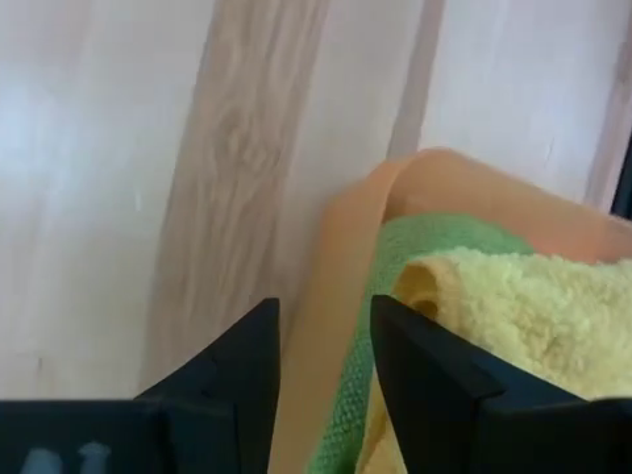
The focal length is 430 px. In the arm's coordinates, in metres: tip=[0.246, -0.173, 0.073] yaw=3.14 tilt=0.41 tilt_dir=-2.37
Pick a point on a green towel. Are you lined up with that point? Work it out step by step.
Green towel: pixel (416, 236)
Going straight down, the gripper lands at: (254, 273)
Error right in the picture ~ 0.049 m
Error up in the picture ~ 0.018 m
Picture right, in the arm's axes = (cos(yaw), sin(yaw)) = (cos(3.14), sin(3.14)) = (-1.000, 0.002)
Picture up, in the arm's axes = (-sin(yaw), cos(yaw)) = (-0.002, -1.000)
Move = error right * picture right + error up * picture up = 0.049 * (-1.000, 0.002) + 0.018 * (-0.002, -1.000) = (-0.049, -0.018) m
New position = tip + move = (0.246, -0.173) + (-0.049, -0.018) = (0.197, -0.191) m
Distance to move = sqrt((-0.049)**2 + (-0.018)**2) = 0.052 m
Lined up (within 0.02 m)? 0.052 >= 0.02, so no
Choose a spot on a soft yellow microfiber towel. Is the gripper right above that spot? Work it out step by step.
Soft yellow microfiber towel: pixel (572, 317)
Going straight down, the gripper lands at: (254, 273)
Error right in the picture ~ 0.056 m
Error up in the picture ~ 0.000 m
Picture right, in the arm's axes = (cos(yaw), sin(yaw)) = (cos(3.14), sin(3.14)) = (-1.000, 0.002)
Picture up, in the arm's axes = (-sin(yaw), cos(yaw)) = (-0.002, -1.000)
Move = error right * picture right + error up * picture up = 0.056 * (-1.000, 0.002) + 0.000 * (-0.002, -1.000) = (-0.056, 0.000) m
New position = tip + move = (0.246, -0.173) + (-0.056, 0.000) = (0.190, -0.173) m
Distance to move = sqrt((-0.056)**2 + 0.000**2) = 0.056 m
Lined up (within 0.02 m)? 0.056 >= 0.02, so no
